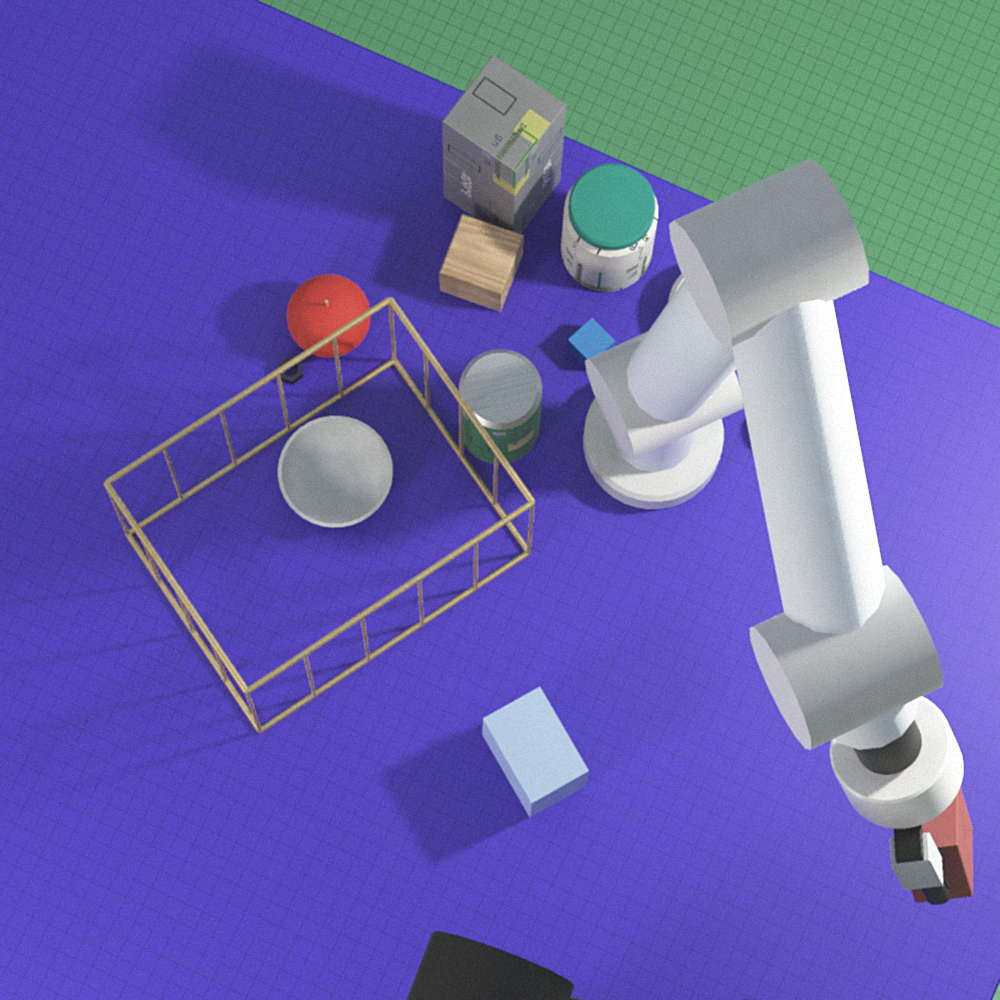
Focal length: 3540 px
Work out how far the jar at (x=609, y=227) is from the camera's viewpoint. Answer in cm. Tell me briefly.

Approximately 283 centimeters.

Distance of the spot at pixel (x=599, y=444) from the lens? Answer in cm. Tell me briefly.

Roughly 288 centimeters.

Tell me how far into the scene the block at (x=535, y=752) sits, measured from the camera. Answer in cm. Tell me briefly.

Its depth is about 278 centimeters.

How far away from the viewer does the box at (x=503, y=147) sit? Answer in cm. Tell me briefly.

278 centimeters, roughly.

what is distance between the spot at pixel (x=736, y=396) and the spot at pixel (x=39, y=65)
Answer in cm. Tell me briefly.

Somewhere around 70 centimeters.

